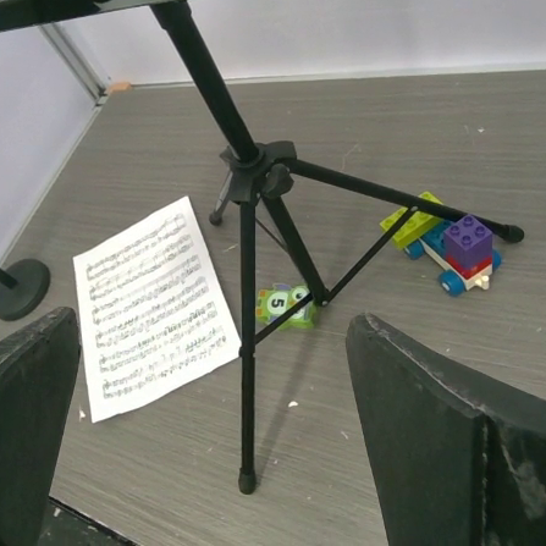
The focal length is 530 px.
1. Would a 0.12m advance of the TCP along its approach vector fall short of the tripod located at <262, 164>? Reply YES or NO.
YES
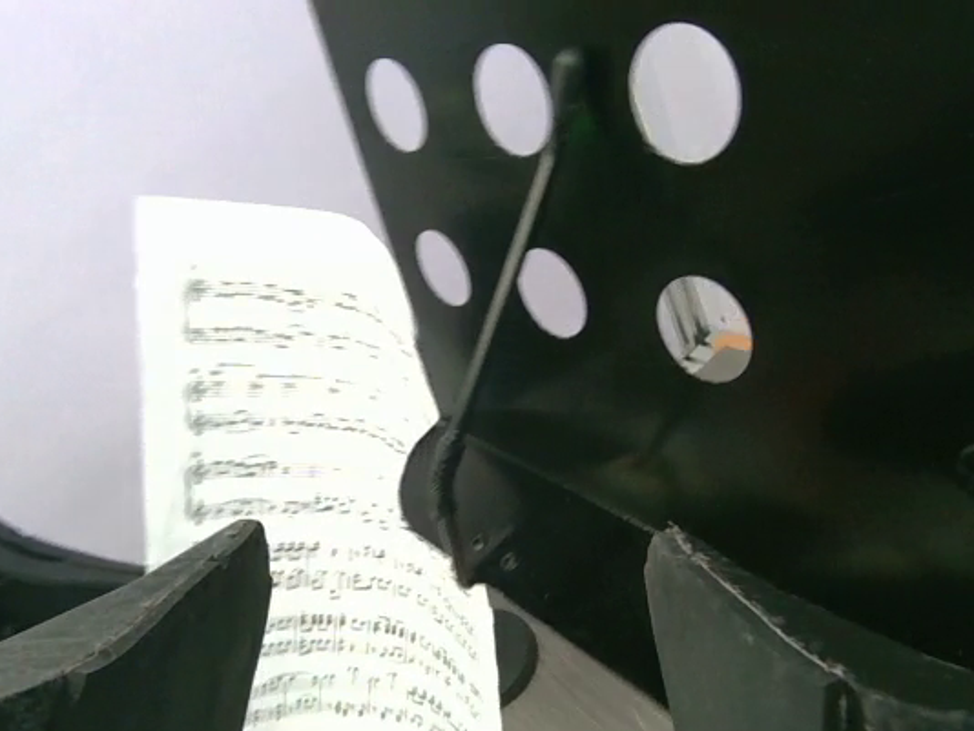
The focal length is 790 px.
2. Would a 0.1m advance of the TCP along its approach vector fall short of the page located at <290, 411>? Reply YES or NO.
YES
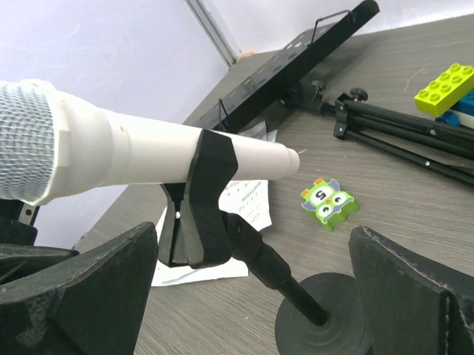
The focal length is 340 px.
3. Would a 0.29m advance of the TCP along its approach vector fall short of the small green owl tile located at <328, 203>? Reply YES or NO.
NO
